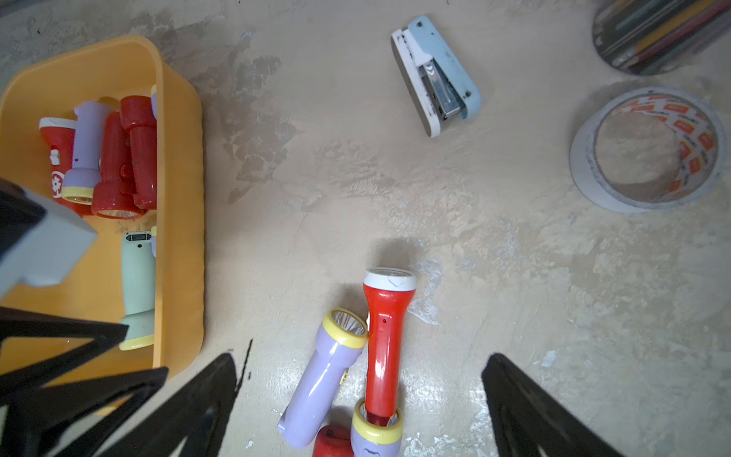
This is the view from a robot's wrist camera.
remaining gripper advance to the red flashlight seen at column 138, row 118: 0.252 meters
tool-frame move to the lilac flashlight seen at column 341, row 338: left 0.019 meters; down 0.096 meters; forward 0.099 meters
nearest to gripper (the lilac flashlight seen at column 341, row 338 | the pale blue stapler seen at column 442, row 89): the lilac flashlight
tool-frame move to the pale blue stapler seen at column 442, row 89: right 0.075 meters; up 0.087 meters; forward 0.208 meters
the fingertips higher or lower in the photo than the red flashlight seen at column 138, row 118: lower
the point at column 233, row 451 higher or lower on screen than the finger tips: lower
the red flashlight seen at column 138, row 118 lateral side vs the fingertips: left
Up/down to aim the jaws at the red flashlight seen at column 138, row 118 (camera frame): up
